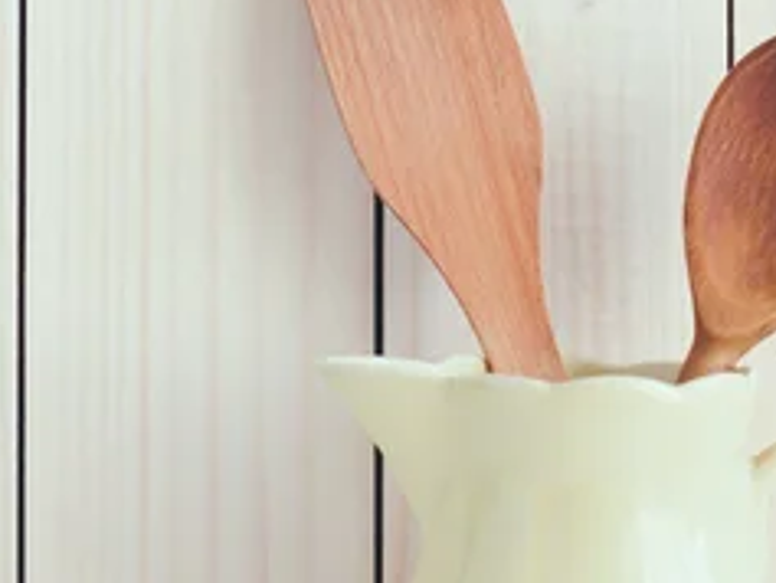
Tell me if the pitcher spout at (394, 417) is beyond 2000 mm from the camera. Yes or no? no
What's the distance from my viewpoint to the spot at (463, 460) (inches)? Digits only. 40.2
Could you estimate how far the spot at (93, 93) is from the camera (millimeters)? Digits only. 1102
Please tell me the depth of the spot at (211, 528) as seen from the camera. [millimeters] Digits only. 1096
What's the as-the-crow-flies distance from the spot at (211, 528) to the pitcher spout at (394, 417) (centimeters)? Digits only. 9.2
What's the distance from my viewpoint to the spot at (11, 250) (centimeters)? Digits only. 109.8
